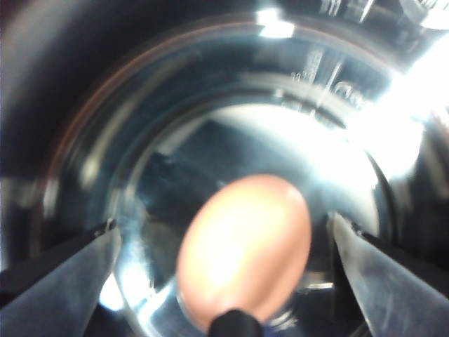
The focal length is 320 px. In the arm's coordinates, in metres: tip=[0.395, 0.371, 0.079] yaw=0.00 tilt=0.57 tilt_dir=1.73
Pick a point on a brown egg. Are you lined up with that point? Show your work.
Brown egg: at (243, 253)
Spot straight below the gripper: (229, 228)
Error right in the image ≈ 0.008 m
Error up in the image ≈ -0.007 m
Image right, in the arm's axes = (cos(yaw), sin(yaw)) = (cos(0.00), sin(0.00)) = (1.000, 0.000)
Image up, in the arm's axes = (-sin(yaw), cos(yaw)) = (0.000, 1.000)
Move = error right * image right + error up * image up = 0.008 * (1.000, 0.000) + (-0.007) * (0.000, 1.000) = (0.008, -0.007) m
Goal = tip + move = (0.395, 0.371) + (0.008, -0.007) = (0.403, 0.364) m
Length of the move = sqrt(0.008^2 + (-0.007)^2) = 0.011 m
Lined up (within 0.02 m)? 0.011 < 0.02, so yes
